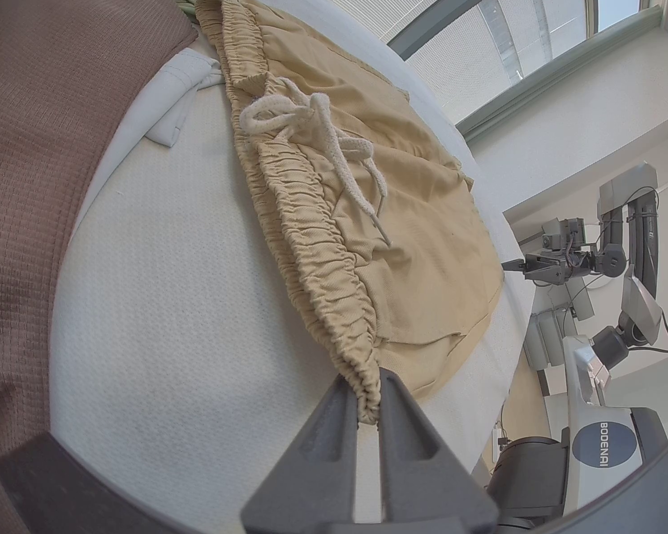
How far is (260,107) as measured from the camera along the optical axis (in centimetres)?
10.2

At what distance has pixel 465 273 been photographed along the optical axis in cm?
23.7

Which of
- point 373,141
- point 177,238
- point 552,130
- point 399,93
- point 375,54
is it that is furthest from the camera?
point 552,130

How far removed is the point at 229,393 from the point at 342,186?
10.9 centimetres

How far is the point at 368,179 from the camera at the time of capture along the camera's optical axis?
14.2 centimetres

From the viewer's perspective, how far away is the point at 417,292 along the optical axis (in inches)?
6.23

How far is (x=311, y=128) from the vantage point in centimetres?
11.7

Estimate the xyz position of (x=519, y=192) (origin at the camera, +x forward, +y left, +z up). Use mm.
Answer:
(1493, -1524, 610)

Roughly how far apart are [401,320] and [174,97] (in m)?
0.18

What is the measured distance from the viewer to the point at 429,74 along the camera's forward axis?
1173 mm

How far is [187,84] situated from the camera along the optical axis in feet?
0.31

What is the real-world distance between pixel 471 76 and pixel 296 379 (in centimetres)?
205.1

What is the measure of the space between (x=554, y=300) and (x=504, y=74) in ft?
7.26

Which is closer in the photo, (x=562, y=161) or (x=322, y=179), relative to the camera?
(x=322, y=179)

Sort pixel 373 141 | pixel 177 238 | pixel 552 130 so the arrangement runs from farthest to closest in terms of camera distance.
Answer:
1. pixel 552 130
2. pixel 373 141
3. pixel 177 238

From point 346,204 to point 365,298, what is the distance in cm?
5.0

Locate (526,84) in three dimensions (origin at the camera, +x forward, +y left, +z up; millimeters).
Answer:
(1103, -1481, 1433)

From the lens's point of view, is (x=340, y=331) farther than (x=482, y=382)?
No

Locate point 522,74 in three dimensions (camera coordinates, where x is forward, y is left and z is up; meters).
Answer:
(1.090, -1.460, 1.531)

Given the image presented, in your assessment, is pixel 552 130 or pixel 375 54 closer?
pixel 375 54

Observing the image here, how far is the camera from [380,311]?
106 millimetres

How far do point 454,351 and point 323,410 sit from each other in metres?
0.15

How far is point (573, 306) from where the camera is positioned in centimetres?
152.5
